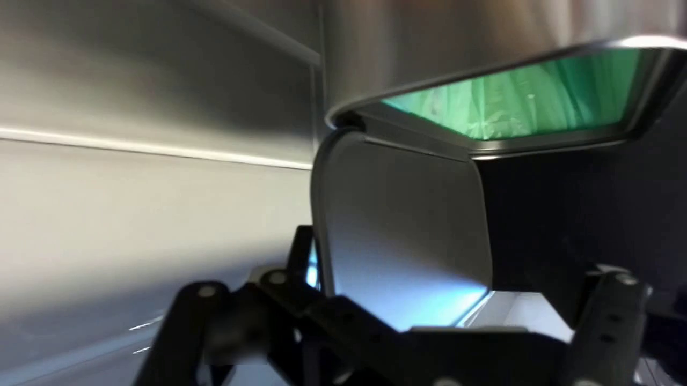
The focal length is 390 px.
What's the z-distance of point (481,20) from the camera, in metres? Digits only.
0.110

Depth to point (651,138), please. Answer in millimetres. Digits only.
281

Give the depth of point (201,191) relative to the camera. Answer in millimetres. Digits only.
254

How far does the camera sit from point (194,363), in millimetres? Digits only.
81

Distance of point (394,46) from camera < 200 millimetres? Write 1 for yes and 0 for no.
1

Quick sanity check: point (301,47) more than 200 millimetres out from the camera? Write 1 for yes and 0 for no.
1

